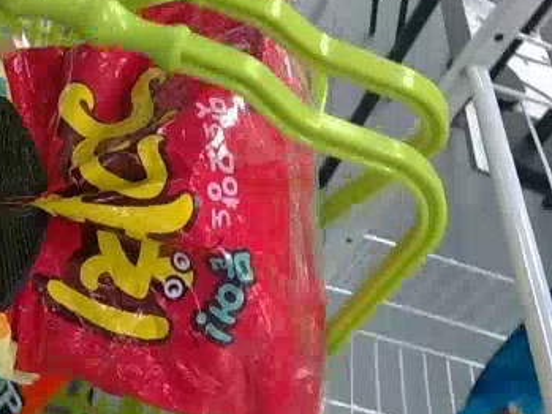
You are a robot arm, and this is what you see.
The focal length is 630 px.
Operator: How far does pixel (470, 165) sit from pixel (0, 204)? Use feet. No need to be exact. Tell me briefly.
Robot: Roughly 7 feet in a straight line.
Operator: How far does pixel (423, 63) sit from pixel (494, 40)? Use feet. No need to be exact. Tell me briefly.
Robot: Roughly 7 feet in a straight line.
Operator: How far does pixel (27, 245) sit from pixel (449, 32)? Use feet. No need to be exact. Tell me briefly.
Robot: Roughly 9 feet in a straight line.
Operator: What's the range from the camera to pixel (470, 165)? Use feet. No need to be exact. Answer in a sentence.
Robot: Pixel (470, 165) sits about 7 feet away.
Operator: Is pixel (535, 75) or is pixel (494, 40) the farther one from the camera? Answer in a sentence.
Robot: That's pixel (535, 75).
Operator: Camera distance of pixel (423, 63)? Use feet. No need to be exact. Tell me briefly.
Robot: Roughly 8 feet.
